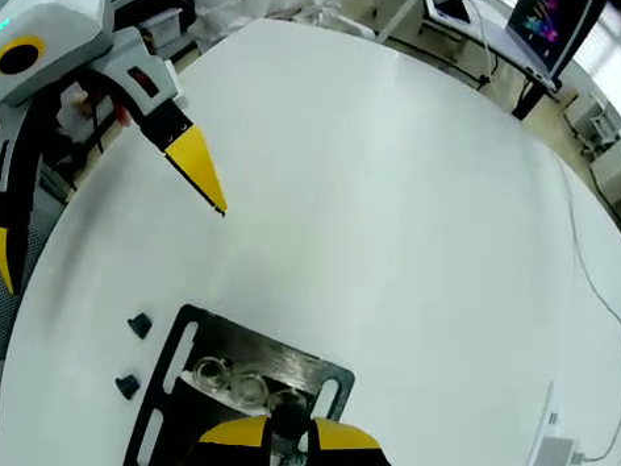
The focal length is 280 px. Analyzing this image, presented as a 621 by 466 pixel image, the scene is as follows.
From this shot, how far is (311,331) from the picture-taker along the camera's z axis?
0.630 feet

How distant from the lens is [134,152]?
24.4 centimetres

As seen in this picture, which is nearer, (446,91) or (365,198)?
(365,198)

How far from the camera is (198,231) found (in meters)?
0.21

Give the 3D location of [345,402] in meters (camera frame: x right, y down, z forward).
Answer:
(0.027, 0.116, 0.168)

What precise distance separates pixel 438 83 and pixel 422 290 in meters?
0.36

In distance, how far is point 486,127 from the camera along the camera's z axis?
350 millimetres

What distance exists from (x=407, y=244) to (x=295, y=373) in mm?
149

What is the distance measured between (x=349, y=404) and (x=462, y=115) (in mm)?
403

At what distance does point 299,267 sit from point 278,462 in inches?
5.55

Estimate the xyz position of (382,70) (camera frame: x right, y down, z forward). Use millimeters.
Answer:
(111, -248, 361)

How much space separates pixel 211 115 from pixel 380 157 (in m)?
0.18

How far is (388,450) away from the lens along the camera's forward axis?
0.16 m

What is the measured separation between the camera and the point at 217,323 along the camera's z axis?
5.77 inches

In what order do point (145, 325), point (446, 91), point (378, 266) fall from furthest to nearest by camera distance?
point (446, 91)
point (378, 266)
point (145, 325)

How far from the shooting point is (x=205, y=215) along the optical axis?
0.22 meters

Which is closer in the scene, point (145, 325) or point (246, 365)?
point (246, 365)

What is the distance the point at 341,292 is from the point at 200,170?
0.14 meters

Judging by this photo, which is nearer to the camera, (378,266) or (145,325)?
(145,325)

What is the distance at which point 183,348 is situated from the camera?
172mm

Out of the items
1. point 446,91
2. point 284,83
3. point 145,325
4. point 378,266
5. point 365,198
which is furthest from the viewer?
point 446,91

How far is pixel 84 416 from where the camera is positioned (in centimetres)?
13.1

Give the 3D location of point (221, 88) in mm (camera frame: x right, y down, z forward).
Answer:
(-101, -180, 297)
